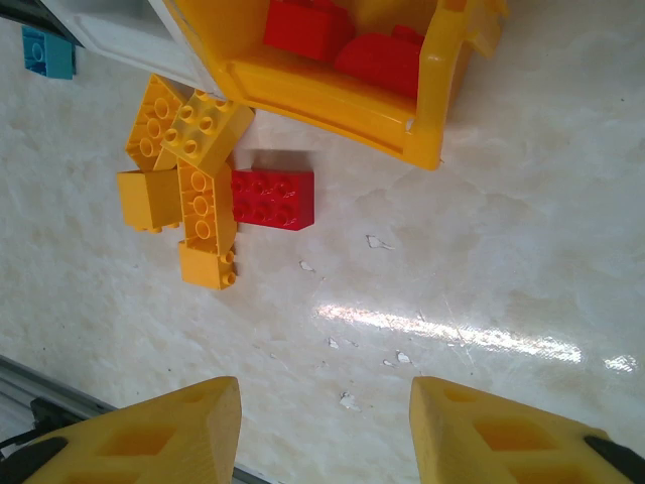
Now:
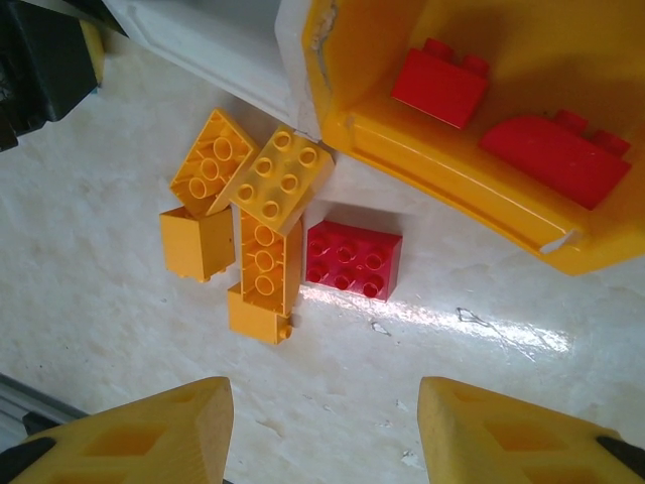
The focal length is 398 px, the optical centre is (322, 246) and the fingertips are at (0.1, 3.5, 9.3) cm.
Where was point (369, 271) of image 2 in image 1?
[279, 201]
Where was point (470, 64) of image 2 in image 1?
[318, 5]
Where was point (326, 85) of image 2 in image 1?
[191, 30]
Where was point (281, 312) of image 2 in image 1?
[217, 252]
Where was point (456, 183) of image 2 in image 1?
[325, 106]
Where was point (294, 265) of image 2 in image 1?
[226, 209]
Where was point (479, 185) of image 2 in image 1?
[336, 99]
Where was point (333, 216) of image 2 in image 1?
[259, 162]
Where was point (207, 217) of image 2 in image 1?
[154, 172]
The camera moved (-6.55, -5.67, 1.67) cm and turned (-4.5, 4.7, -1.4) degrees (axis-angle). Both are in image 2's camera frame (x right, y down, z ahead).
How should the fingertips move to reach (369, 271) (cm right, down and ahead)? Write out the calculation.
Same point in image 1: (279, 201)
Lens distortion: small
With the camera's turn undone = (279, 201) rotated by (4.5, -4.7, 1.4) degrees = (246, 167)
Disparity in x = 246 − 369 = -123 px
Pixels from centre = 246 − 322 = -76 px
Depth = (focal length × move right − pixels from centre × move ahead) ÷ disparity = (398 × (-6.55) − (-76) × 1.67) ÷ (-123) = (-2606.9 − (-126.92)) ÷ (-123) = -2479.98 ÷ (-123) = 20.2 cm
Right of the camera = (x − centre x) × depth ÷ focal length = (369 − 322) × 20.2 ÷ 398 = 2.4 cm
Down from the camera = (y − centre y) × depth ÷ focal length = (271 − 246) × 20.2 ÷ 398 = 1.3 cm
Offset = (right, down, depth) − fingertips = (2.4, 1.3, 20.2) − (0.1, 3.5, 9.3) = (2.3, -2.2, 10.9) cm
If I closed now, would that point be between the fingertips? no
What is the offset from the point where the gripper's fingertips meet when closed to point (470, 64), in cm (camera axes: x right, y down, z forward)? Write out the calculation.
Same point in image 1: (318, 5)
Lens distortion: small
With the camera's turn undone = (318, 5) rotated by (4.5, -4.7, 1.4) degrees = (291, -41)
Disparity in x = 291 − 470 = -179 px
Pixels from centre = 291 − 322 = -31 px
Depth = (focal length × move right − pixels from centre × move ahead) ÷ disparity = (398 × (-6.55) − (-31) × 1.67) ÷ (-179) = (-2606.9 − (-51.77)) ÷ (-179) = -2555.13 ÷ (-179) = 14.3 cm
Right of the camera = (x − centre x) × depth ÷ focal length = (470 − 322) × 14.3 ÷ 398 = 5.3 cm
Down from the camera = (y − centre y) × depth ÷ focal length = (64 − 246) × 14.3 ÷ 398 = -6.5 cm
Offset = (right, down, depth) − fingertips = (5.3, -6.5, 14.3) − (0.1, 3.5, 9.3) = (5.2, -10.0, 5.0) cm
If I closed now, would that point be between the fingertips? no
